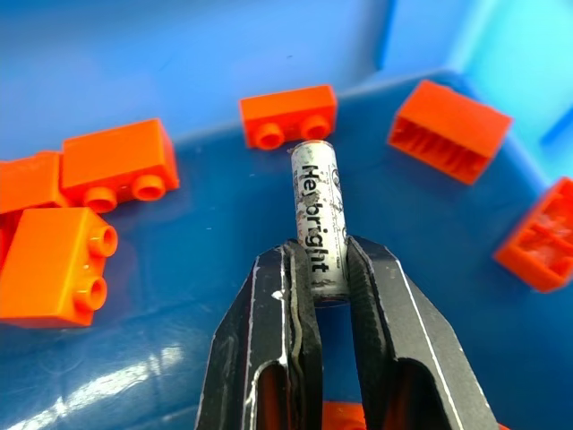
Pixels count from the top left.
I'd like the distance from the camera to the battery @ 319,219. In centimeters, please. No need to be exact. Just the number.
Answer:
10
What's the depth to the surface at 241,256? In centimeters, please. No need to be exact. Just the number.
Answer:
11
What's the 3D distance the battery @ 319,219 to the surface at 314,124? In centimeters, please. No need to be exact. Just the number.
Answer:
4
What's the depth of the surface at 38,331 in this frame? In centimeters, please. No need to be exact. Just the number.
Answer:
10
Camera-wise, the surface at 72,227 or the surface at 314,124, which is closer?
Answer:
surface at 72,227
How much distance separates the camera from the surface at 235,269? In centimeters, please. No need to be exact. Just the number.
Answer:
11
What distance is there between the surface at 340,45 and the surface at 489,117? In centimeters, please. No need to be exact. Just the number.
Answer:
5
